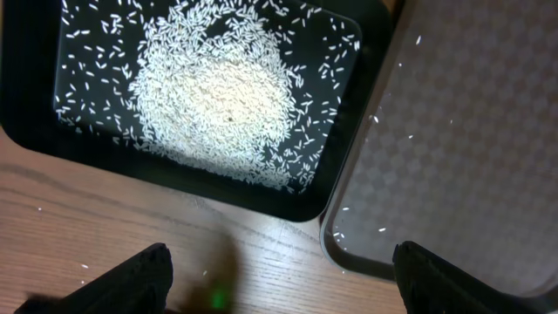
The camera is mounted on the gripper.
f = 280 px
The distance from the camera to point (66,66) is 24.6 centimetres.
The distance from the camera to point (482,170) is 27.8 centimetres.
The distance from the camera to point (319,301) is 32.6 centimetres.
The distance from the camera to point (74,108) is 25.6 centimetres.
